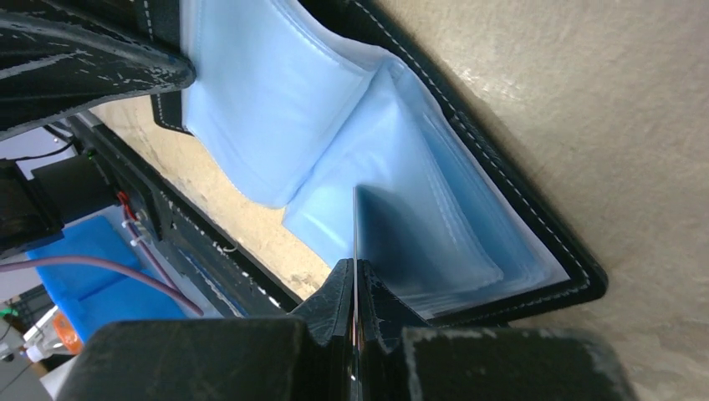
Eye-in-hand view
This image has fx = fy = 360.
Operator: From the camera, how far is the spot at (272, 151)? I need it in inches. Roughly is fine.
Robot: About 5 inches
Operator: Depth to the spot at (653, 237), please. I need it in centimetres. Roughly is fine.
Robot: About 8 centimetres
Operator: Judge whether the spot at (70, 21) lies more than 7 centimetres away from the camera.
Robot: Yes
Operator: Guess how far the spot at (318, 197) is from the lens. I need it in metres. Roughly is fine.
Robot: About 0.14 metres
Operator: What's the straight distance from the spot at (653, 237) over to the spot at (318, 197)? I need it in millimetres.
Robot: About 101 millimetres
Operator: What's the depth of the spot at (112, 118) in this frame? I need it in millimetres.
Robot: About 337 millimetres
